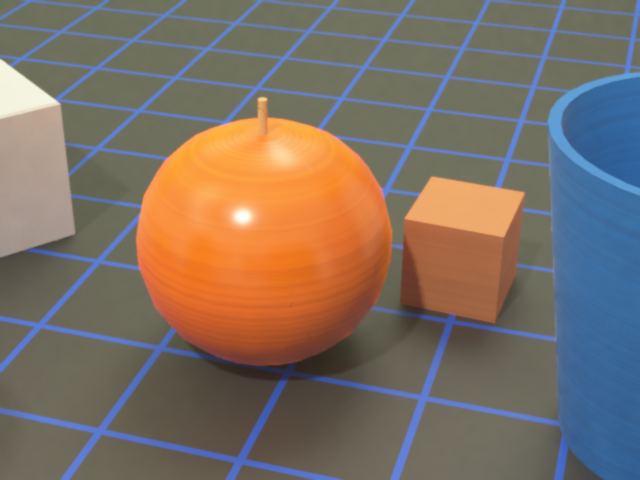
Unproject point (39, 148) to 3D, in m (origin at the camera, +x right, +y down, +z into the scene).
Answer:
(-0.092, -0.030, 0.370)

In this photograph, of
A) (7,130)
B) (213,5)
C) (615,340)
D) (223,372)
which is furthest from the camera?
(213,5)

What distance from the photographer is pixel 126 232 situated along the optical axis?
39.6 cm

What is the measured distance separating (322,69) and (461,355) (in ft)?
0.766

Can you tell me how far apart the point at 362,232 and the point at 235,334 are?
0.142ft

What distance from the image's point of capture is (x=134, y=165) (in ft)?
1.450

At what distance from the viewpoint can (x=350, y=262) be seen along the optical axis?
11.71 inches

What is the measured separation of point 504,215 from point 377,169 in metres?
0.104

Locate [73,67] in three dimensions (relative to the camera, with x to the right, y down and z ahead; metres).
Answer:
(-0.117, -0.082, 0.532)

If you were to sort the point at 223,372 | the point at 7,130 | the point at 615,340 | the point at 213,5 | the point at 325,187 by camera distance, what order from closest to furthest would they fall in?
the point at 615,340 → the point at 325,187 → the point at 223,372 → the point at 7,130 → the point at 213,5

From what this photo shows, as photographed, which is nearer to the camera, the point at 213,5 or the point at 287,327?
the point at 287,327

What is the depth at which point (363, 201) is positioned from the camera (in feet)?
0.995

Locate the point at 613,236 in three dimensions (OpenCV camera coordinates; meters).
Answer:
(0.064, -0.001, 0.245)

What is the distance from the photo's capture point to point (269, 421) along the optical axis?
306mm

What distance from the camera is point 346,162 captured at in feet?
1.007

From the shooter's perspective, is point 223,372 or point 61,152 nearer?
point 223,372

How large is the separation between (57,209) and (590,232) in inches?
7.91

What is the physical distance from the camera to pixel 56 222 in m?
0.386

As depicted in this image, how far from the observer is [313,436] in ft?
0.988

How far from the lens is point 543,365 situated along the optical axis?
12.98 inches

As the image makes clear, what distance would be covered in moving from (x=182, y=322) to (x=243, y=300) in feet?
0.077
